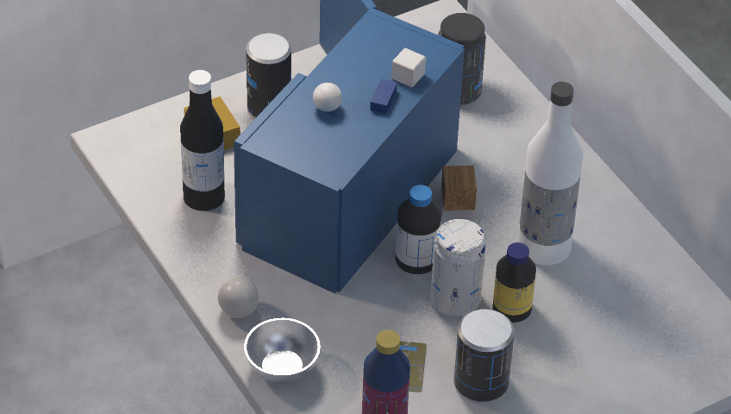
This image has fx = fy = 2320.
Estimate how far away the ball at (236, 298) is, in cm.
311.2
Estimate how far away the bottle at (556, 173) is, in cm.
317.9
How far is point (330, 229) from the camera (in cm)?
313.1
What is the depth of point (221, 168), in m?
3.28
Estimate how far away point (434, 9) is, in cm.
364.2
